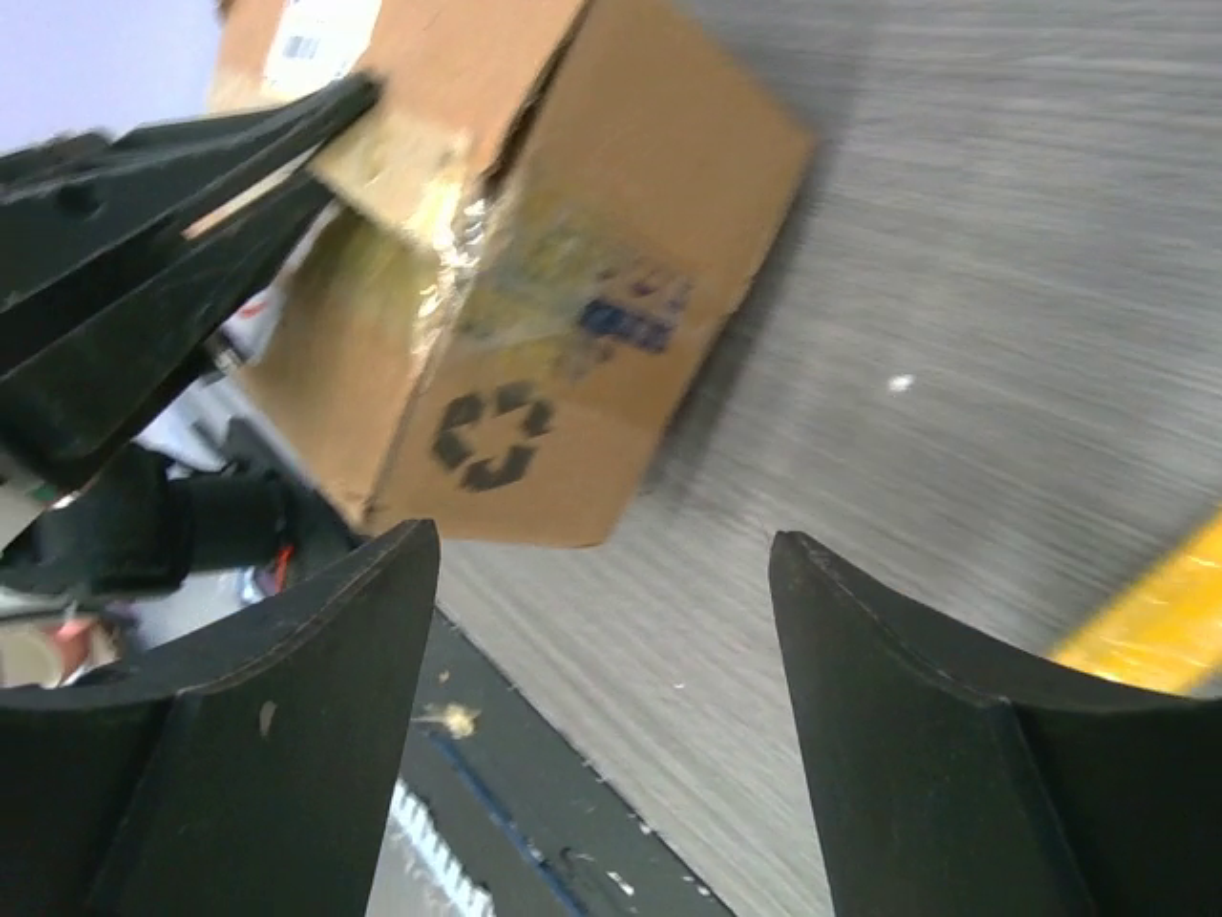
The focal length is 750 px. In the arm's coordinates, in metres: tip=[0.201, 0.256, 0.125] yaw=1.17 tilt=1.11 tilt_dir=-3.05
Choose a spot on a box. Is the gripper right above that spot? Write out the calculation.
Box: pixel (566, 182)
Going straight down, the gripper lands at: (854, 528)
Gap right in the image ≈ -0.021 m
Gap up in the image ≈ 0.083 m
Image right, in the arm's axes = (cos(yaw), sin(yaw)) = (cos(1.17), sin(1.17)) = (0.390, 0.921)
Image up, in the arm's axes = (-sin(yaw), cos(yaw)) = (-0.921, 0.390)
Move = gap right * image right + gap up * image up = -0.021 * (0.390, 0.921) + 0.083 * (-0.921, 0.390) = (-0.085, 0.013) m
Target = tip + move = (0.201, 0.256) + (-0.085, 0.013) = (0.116, 0.269) m
Distance to move = sqrt((-0.085)^2 + 0.013^2) = 0.086 m
Lined up (within 0.02 m)? 0.086 >= 0.02, so no
